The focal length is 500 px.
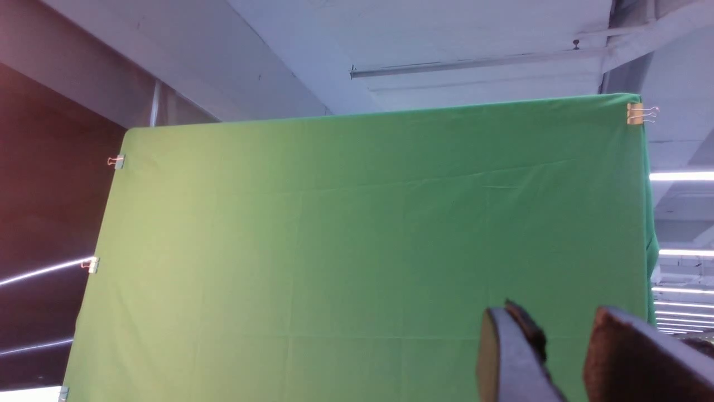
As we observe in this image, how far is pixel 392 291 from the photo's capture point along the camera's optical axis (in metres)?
0.596

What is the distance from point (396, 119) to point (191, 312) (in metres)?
0.372

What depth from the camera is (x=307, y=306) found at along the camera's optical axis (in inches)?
24.62

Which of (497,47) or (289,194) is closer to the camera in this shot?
(289,194)

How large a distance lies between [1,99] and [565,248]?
6.853ft

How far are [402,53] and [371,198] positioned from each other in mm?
2011

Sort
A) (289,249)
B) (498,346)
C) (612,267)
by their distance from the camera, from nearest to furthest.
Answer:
(498,346), (612,267), (289,249)

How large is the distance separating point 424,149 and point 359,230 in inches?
5.12

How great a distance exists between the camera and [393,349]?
576mm

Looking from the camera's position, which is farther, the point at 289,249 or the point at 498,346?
the point at 289,249

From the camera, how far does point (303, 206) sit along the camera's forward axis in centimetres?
66.5

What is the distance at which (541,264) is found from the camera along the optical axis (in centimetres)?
55.1

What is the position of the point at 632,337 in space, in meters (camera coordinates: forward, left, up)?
(0.099, -0.051, -0.025)

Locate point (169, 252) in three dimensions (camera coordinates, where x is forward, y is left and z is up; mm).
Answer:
(712, 277, -59)

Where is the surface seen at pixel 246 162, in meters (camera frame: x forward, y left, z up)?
(0.714, 0.170, 0.068)

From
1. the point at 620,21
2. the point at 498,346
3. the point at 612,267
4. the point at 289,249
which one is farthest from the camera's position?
the point at 620,21

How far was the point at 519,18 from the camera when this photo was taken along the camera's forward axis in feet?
6.829

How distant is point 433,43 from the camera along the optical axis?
236.1cm

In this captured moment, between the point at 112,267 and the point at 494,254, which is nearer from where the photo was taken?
the point at 494,254

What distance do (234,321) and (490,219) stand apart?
0.346 metres

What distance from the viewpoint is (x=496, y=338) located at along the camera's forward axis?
9.7 centimetres

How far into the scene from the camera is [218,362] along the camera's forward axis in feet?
2.107

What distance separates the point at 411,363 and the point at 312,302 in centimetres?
14.3
